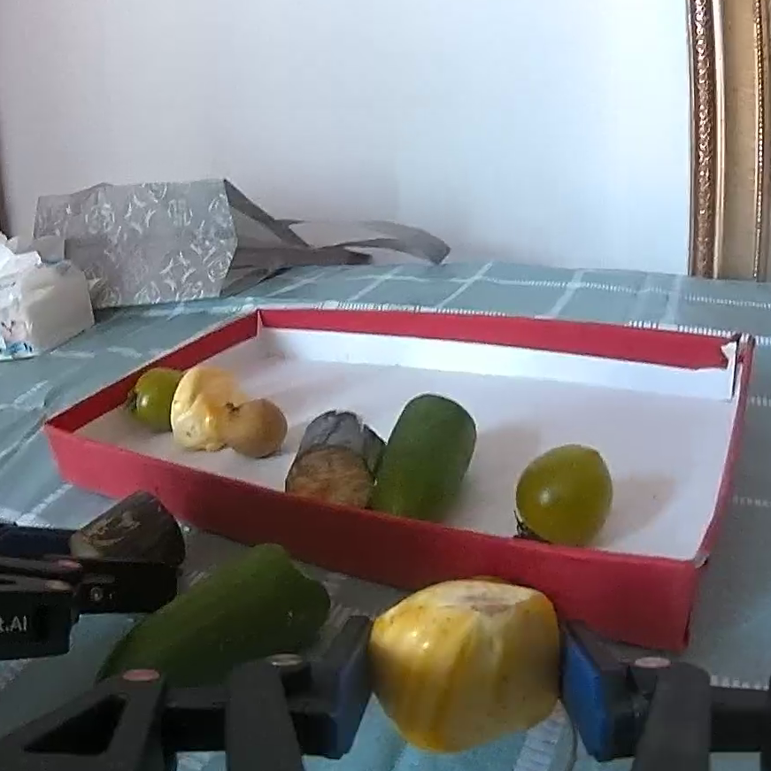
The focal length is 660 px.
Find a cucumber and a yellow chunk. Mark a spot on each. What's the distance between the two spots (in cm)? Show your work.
Cucumber: at (430, 448), depth ≈ 25.3 cm
Yellow chunk: at (465, 659), depth ≈ 11.6 cm
Offset in the image plane ≈ 4.5 cm
Depth offset = 25.3 - 11.6 = 13.7 cm
Straight-line distance = sqrt(offset in the image plane^2 + depth offset^2) = sqrt(4.5^2 + 13.7^2) = 14.4 cm
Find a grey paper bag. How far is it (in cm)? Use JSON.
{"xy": [144, 243], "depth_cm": 58.4}
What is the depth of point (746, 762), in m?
0.143
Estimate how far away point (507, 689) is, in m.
0.119
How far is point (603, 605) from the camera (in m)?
0.187
